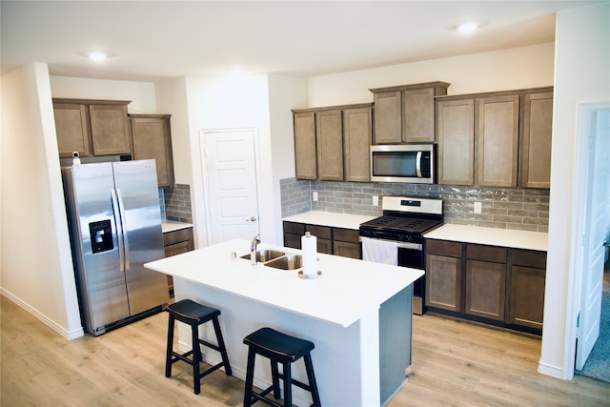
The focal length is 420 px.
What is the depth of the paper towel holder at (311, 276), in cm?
297.7
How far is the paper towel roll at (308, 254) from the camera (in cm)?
297.9
